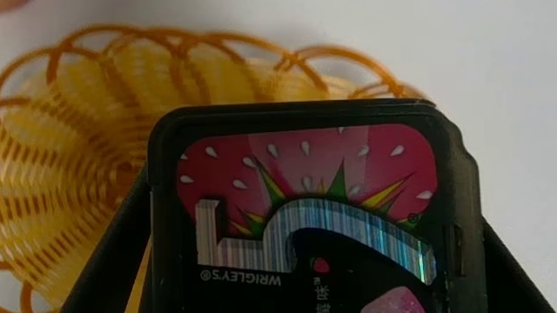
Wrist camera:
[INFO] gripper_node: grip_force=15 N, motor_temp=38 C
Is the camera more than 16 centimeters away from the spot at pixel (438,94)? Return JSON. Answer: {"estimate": true}
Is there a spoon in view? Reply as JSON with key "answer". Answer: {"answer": "no"}
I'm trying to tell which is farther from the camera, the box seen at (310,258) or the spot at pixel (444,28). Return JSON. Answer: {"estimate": "spot at pixel (444,28)"}
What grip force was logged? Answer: 15 N
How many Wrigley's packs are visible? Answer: Just one
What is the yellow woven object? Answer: It is a basket.
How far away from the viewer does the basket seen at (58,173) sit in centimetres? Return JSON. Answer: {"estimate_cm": 21.5}
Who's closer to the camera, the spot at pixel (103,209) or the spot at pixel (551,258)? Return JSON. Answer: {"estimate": "spot at pixel (103,209)"}
